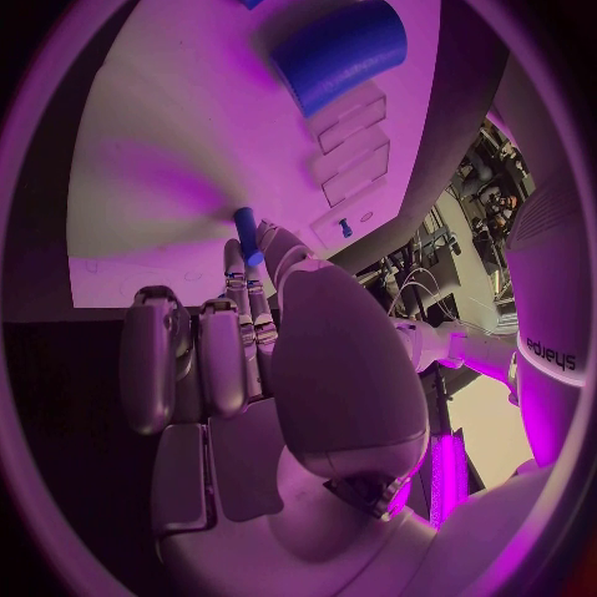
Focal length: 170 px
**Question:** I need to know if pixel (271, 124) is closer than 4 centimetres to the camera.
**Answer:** no

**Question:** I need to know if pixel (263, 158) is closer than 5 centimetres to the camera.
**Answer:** no

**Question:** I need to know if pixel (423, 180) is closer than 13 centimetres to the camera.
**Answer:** no

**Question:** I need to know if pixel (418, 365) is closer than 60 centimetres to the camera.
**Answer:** yes

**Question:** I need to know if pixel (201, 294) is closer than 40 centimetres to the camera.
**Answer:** yes

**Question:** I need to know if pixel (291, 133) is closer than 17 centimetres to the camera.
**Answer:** yes

